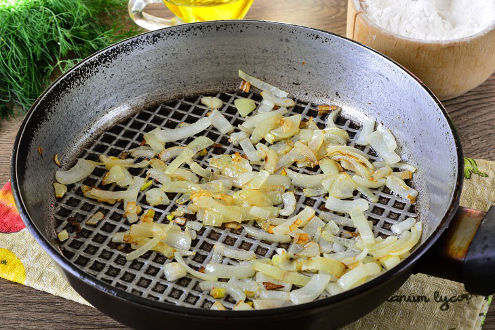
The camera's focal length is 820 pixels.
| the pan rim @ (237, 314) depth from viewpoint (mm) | 445 |
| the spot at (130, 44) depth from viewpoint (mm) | 651 |
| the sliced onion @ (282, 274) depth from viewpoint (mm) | 523 |
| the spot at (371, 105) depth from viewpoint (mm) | 652 |
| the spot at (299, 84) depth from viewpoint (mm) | 680 |
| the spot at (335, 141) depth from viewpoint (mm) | 626 |
